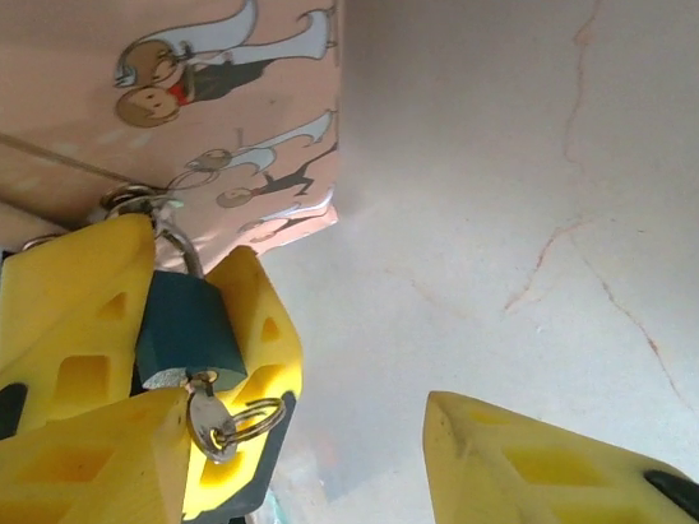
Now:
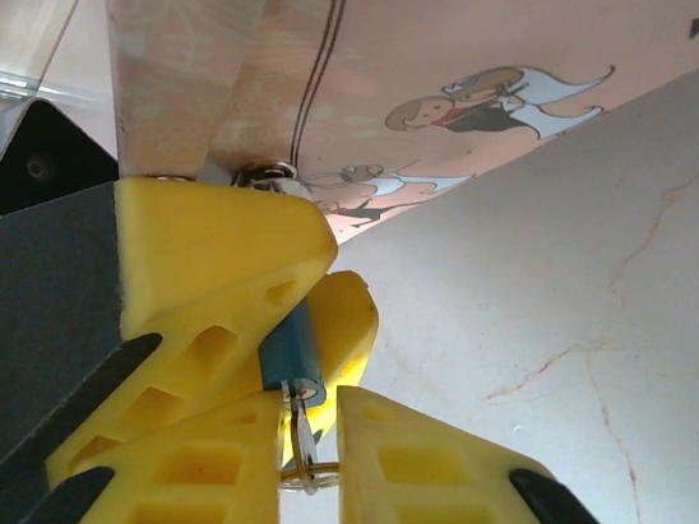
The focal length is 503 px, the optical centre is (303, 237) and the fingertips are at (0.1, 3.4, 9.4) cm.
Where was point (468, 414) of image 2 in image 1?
[498, 331]
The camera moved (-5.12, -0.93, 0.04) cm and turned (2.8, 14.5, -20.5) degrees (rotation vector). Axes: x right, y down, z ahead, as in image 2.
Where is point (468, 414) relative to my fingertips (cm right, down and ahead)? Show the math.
Match in image 1: (498, 331)
Lens distortion: small
Corrected for the turn = (498, 331) rotated by (-2.8, -14.5, 20.5) degrees = (319, 389)
Shift in x = 319 − 468 = -149 px
Pixels from centre = 319 − 303 = 16 px
Depth = (focal length × move right − pixels from centre × move ahead) ÷ shift = (503 × (-5.12) − 16 × 0.04) ÷ (-149) = (-2575.36 − 0.64) ÷ (-149) = -2576 ÷ (-149) = 17.3 cm
Right of the camera = (x − centre x) × depth ÷ focal length = (468 − 303) × 17.3 ÷ 503 = 5.7 cm
Down from the camera = (y − centre y) × depth ÷ focal length = (414 − 237) × 17.3 ÷ 503 = 6.1 cm
From the fingertips = (right, down, depth) − fingertips = (5.7, 6.1, 17.3) − (0.1, 3.4, 9.4) = (5.6, 2.7, 7.9) cm
Would the fingertips close on that exact spot? no
